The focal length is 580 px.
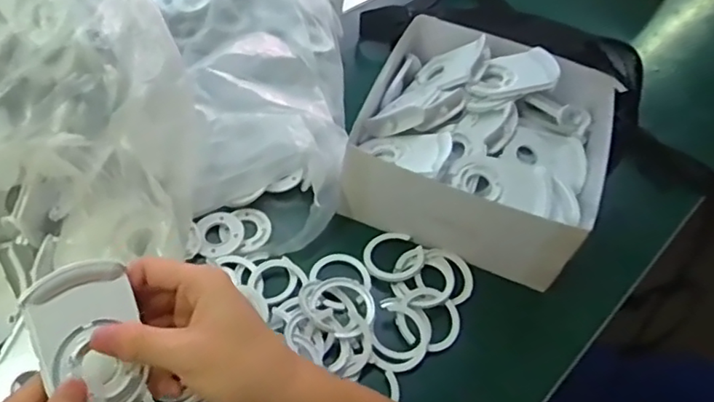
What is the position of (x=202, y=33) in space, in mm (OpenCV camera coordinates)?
(-150, -163, 555)

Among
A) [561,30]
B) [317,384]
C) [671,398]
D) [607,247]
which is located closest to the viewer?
[317,384]

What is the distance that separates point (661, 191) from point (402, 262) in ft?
1.019

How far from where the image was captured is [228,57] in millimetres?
506

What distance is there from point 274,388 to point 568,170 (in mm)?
343

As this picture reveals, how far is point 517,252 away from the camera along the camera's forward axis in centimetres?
49.1

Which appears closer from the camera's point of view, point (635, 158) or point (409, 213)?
point (409, 213)

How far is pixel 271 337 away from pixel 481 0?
61.7 cm

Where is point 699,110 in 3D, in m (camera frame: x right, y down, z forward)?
(0.420, -0.112, 0.729)

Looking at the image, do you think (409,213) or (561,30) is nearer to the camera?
(409,213)

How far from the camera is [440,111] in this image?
1.713 feet

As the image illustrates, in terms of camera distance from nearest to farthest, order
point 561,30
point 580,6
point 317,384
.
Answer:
point 317,384 → point 561,30 → point 580,6

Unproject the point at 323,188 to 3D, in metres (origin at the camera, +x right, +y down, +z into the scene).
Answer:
(-0.029, -0.010, 0.494)

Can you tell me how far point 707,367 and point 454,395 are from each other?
90.3cm

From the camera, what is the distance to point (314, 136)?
477 millimetres

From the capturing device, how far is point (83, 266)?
321 mm

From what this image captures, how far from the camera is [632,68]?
0.661 meters

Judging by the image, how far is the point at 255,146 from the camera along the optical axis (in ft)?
1.548

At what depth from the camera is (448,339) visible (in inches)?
18.49

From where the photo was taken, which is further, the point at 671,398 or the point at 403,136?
the point at 671,398

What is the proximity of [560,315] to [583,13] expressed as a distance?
0.595 m

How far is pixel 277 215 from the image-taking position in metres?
0.524

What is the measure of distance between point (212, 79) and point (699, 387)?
1.096m
